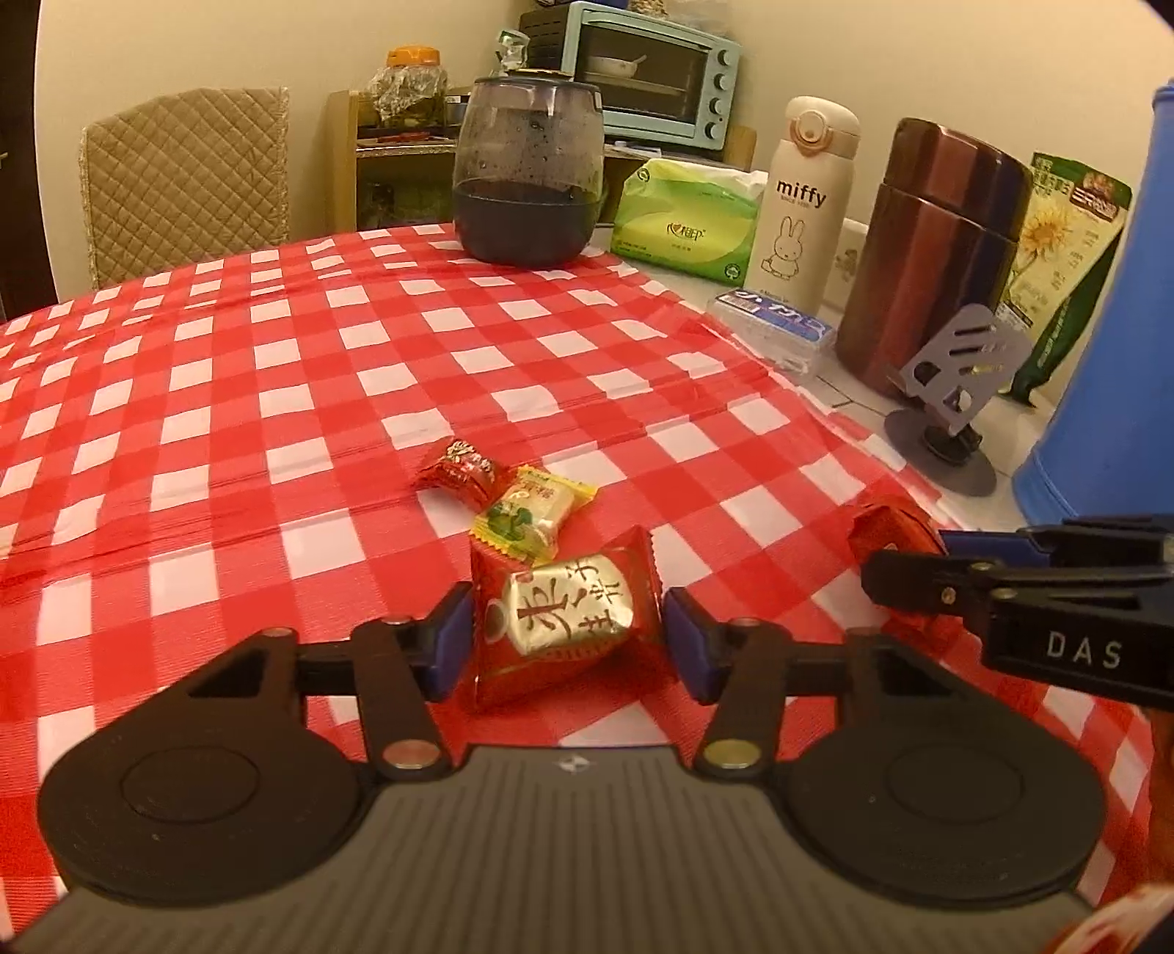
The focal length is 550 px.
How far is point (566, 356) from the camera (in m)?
0.32
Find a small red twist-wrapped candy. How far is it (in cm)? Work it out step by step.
Pixel: (454, 465)
Endpoints: (453, 493), (472, 446)
Size in pixels = √((472 − 453)² + (493 − 446)²) = 51 px
True size ≈ 2.0 cm
Depth = focal length × true size / size in pixels = 550 × 2.0 / 51 = 21.6 cm
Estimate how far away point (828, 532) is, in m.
0.22
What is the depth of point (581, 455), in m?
0.24
